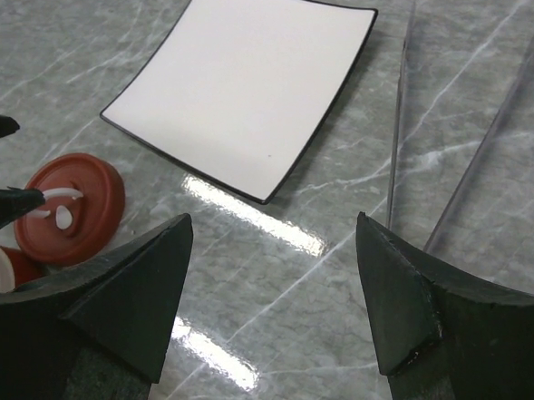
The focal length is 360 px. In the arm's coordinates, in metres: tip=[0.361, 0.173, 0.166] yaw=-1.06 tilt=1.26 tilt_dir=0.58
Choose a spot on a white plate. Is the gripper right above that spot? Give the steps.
White plate: pixel (234, 95)
Going straight down, the gripper lands at: (324, 272)
Gap right in the image ≈ -0.081 m
Gap up in the image ≈ 0.171 m
Image right, in the arm's axes = (cos(yaw), sin(yaw)) = (cos(-1.06), sin(-1.06)) = (0.489, -0.872)
Image up, in the arm's axes = (-sin(yaw), cos(yaw)) = (0.872, 0.489)
Move = gap right × image right + gap up × image up = -0.081 × (0.489, -0.872) + 0.171 × (0.872, 0.489) = (0.110, 0.154) m
New position = tip + move = (0.361, 0.173) + (0.110, 0.154) = (0.471, 0.327) m
Length of the move = √(0.110² + 0.154²) = 0.189 m
Lined up (within 0.02 m)? 0.189 ≥ 0.02, so no
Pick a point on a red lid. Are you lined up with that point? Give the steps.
Red lid: pixel (97, 211)
Going straight down, the gripper lands at: (324, 272)
Gap right in the image ≈ -0.215 m
Gap up in the image ≈ 0.061 m
Image right, in the arm's axes = (cos(yaw), sin(yaw)) = (cos(-1.06), sin(-1.06)) = (0.489, -0.872)
Image up, in the arm's axes = (-sin(yaw), cos(yaw)) = (0.872, 0.489)
Move = gap right × image right + gap up × image up = -0.215 × (0.489, -0.872) + 0.061 × (0.872, 0.489) = (-0.052, 0.217) m
New position = tip + move = (0.361, 0.173) + (-0.052, 0.217) = (0.309, 0.390) m
Length of the move = √((-0.052)² + 0.217²) = 0.223 m
Lined up (within 0.02 m)? 0.223 ≥ 0.02, so no
